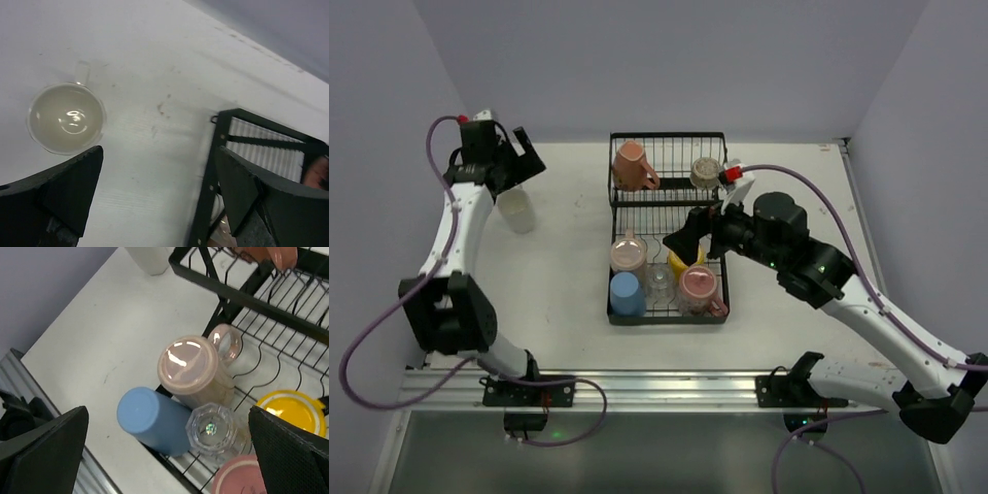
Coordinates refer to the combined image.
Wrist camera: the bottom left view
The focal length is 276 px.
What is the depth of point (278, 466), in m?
0.106
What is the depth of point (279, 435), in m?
0.104
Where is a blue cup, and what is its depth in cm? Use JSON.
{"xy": [149, 418], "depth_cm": 32.8}
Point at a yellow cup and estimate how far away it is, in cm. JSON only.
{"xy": [289, 411], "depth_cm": 31.7}
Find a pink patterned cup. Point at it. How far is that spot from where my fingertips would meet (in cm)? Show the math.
Where the fingertips would meet: at (166, 403), depth ≈ 14.9 cm
Pink patterned cup: at (191, 369), depth ≈ 34.8 cm
Ahead = object depth - fingertip depth = 34.8 - 14.9 = 19.9 cm
Right of the fingertips ≈ 3.0 cm
Down from the fingertips ≈ -1.9 cm
Distance = sqrt(ahead^2 + right^2 + down^2) = sqrt(19.9^2 + 3.0^2 + (-1.9)^2) = 20.2 cm
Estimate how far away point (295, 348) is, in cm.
44.7
